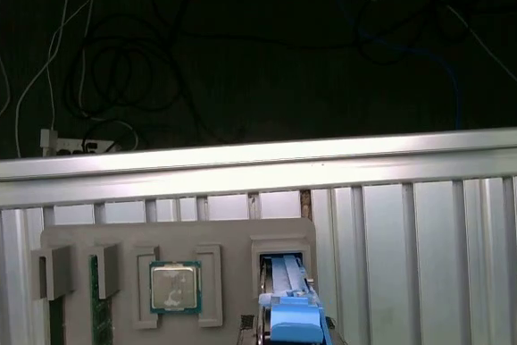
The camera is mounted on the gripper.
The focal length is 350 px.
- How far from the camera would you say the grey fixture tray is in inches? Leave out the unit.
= 10
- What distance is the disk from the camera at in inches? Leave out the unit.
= 7
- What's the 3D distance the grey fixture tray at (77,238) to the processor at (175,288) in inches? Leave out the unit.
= 3
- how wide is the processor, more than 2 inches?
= nope
